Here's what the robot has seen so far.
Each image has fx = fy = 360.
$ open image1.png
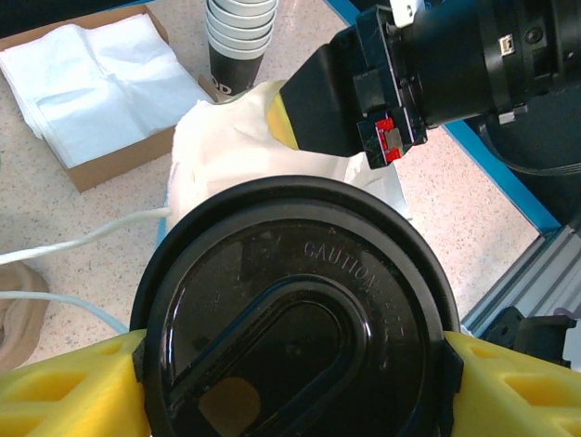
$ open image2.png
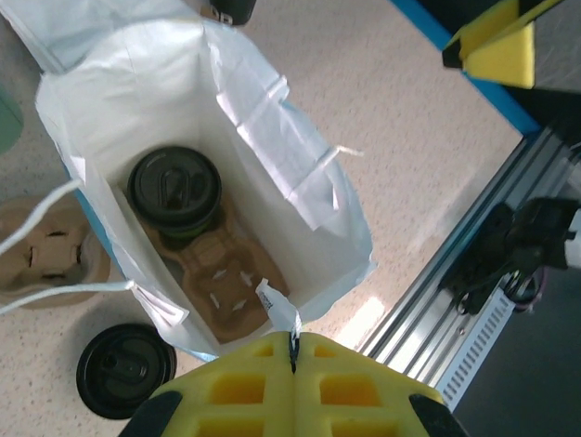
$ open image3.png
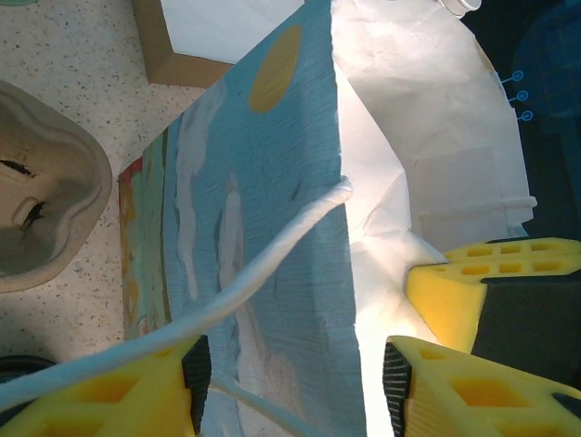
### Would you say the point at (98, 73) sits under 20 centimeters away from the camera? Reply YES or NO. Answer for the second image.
NO

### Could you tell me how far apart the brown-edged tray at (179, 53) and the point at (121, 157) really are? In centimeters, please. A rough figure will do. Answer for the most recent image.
I get 10 centimeters.

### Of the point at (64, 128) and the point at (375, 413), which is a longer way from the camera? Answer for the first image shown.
The point at (64, 128) is more distant.

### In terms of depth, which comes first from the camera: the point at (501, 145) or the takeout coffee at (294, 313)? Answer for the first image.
The closer one is the takeout coffee at (294, 313).

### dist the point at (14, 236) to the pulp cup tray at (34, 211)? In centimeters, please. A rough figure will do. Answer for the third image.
Somewhere around 2 centimeters.

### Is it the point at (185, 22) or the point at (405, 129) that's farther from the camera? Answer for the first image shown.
It's the point at (185, 22).

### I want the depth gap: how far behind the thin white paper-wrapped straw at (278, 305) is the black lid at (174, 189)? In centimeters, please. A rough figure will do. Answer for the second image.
Around 23 centimeters deeper.

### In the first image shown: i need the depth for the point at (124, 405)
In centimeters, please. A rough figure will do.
Around 7 centimeters.

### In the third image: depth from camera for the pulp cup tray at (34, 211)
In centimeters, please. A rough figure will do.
23 centimeters or so.

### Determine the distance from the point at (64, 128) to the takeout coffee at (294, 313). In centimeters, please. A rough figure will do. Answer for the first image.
Somewhere around 46 centimeters.

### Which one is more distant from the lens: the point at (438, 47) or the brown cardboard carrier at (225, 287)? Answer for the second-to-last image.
My answer is the point at (438, 47).

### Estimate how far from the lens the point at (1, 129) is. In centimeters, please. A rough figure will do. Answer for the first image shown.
The point at (1, 129) sits about 46 centimeters away.

